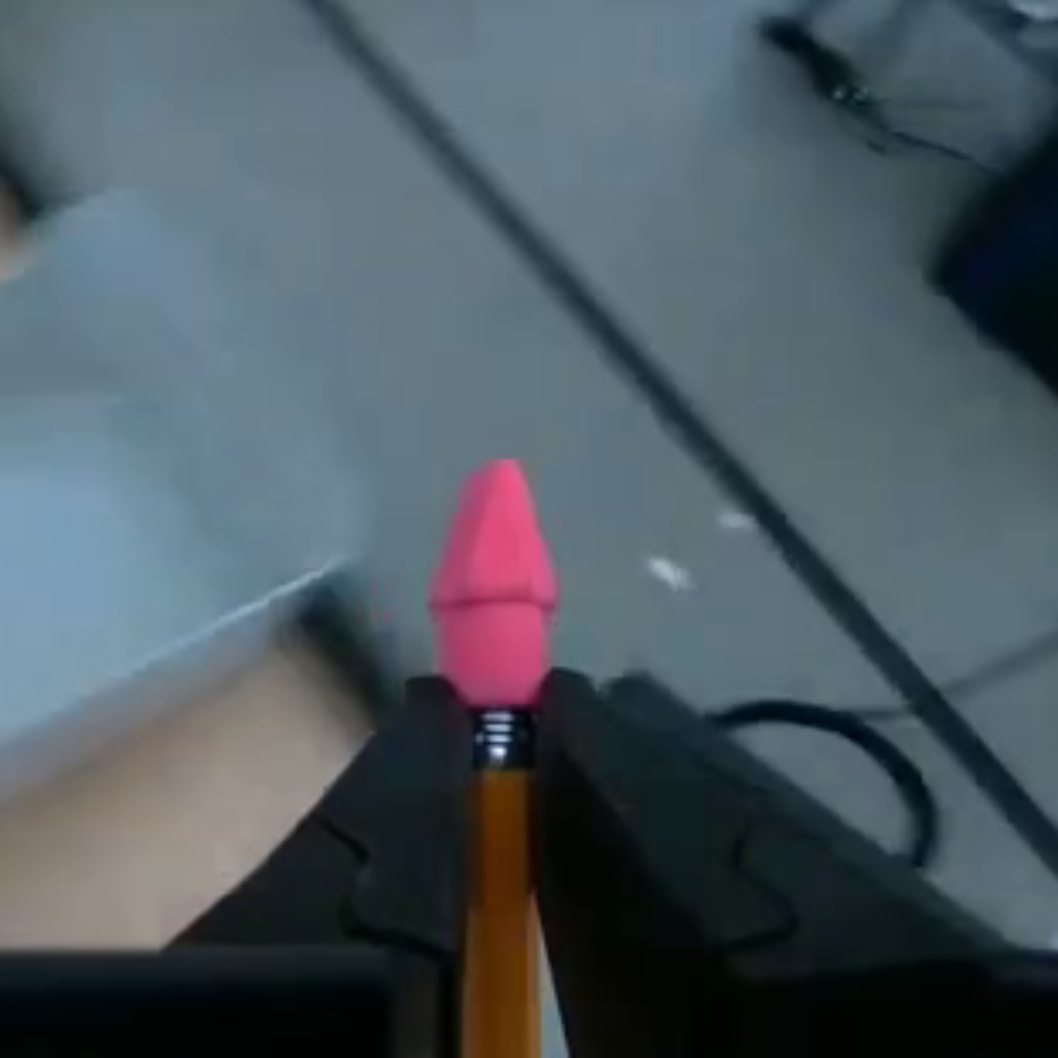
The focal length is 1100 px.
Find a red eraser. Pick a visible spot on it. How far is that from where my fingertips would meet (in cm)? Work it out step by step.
Where the fingertips would meet: at (489, 719), depth ≈ 10.9 cm
Red eraser: at (494, 590), depth ≈ 9.9 cm
Forward = object depth - fingertip depth = 9.9 - 10.9 = -1.0 cm
Right of the fingertips ≈ -0.1 cm
Down from the fingertips ≈ -1.3 cm
Distance = √(forward² + right² + down²) = √((-1.0)² + (-0.1)² + (-1.3)²) = 1.6 cm
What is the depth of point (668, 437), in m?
1.719
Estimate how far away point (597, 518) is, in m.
1.602
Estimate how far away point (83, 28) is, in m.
1.790
